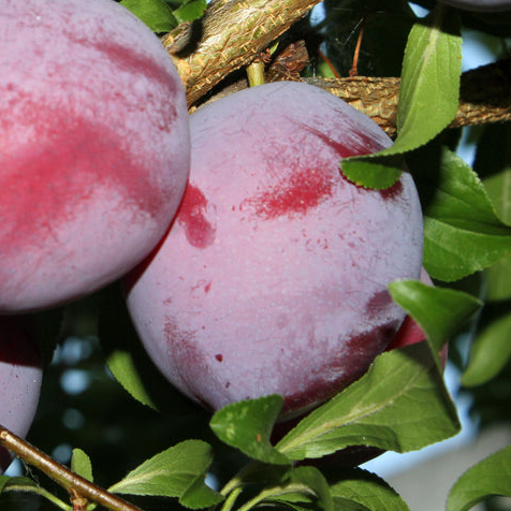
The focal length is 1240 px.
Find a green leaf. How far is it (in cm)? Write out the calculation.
Pixel: (381, 409)
Opposite edges: (278, 448), (443, 385)
Size in pixels = √((443 - 278)² + (448 - 385)²) = 177 px
Physical size ≈ 3.0 cm
Depth = focal length · physical size / size in pixels = 1240 · 3.0 / 177 = 21.0 cm
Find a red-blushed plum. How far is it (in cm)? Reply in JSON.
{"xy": [16, 148], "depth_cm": 18.6}
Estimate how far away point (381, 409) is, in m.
0.215
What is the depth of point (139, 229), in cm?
19.7
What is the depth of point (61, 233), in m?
0.189
